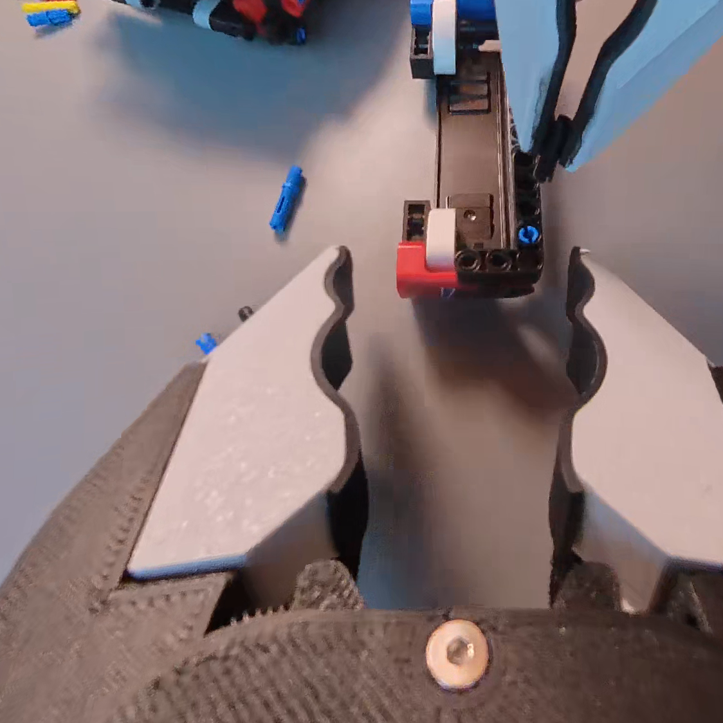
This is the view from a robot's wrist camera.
What distance separates the spot at pixel 651,323 from the camera (cm)? A rough figure will do. 9 centimetres, roughly.
Distance between the spot at pixel 456,263 and the spot at pixel 249,533 please
Give it in cm. A rough figure will do. Looks like 9 centimetres.
The spot at pixel 249,533 is how far from the camera (cm)? A rough figure will do. Around 7 centimetres.
